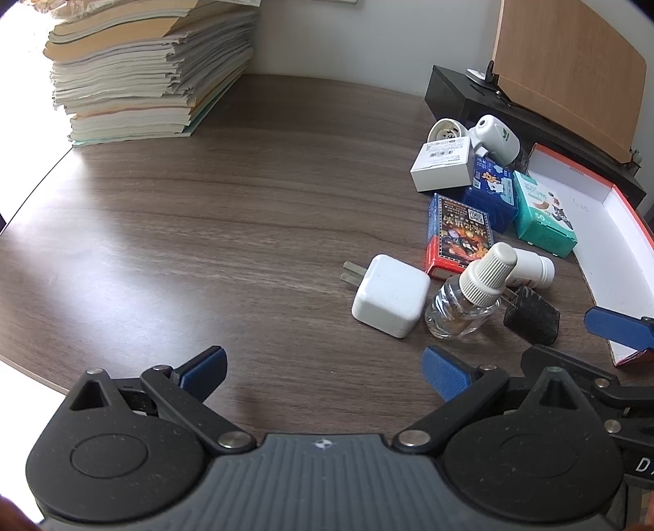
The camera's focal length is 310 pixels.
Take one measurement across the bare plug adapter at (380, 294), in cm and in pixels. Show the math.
True size ≈ 4.6 cm
Edge pixels: (367, 324), (396, 259)
Size in the image = √((396 − 367)² + (324 − 259)²) = 71 px
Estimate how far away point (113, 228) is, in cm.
22.3
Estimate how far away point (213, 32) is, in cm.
27.7
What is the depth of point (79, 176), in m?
0.27
